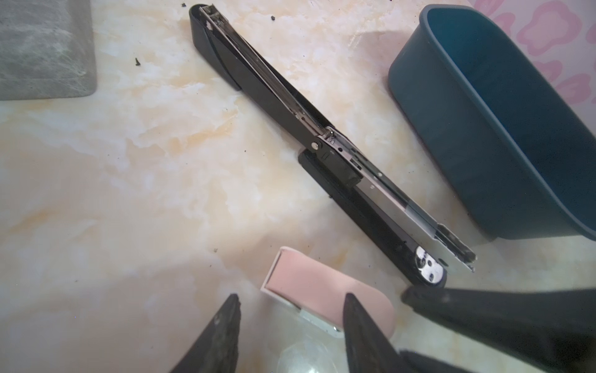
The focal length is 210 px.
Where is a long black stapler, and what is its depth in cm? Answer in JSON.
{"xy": [425, 250], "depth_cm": 15.1}
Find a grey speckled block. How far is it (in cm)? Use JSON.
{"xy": [46, 30], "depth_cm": 11.4}
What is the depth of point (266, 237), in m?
0.145
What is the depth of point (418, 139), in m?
0.237
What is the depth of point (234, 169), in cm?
15.6
